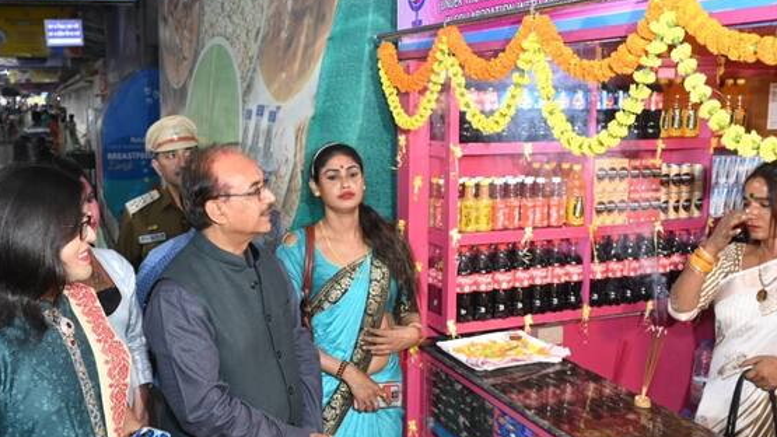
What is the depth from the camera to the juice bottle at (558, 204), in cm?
384.8
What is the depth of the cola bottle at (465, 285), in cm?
367.8
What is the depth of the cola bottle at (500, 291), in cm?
376.2
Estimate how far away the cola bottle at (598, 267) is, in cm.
403.5
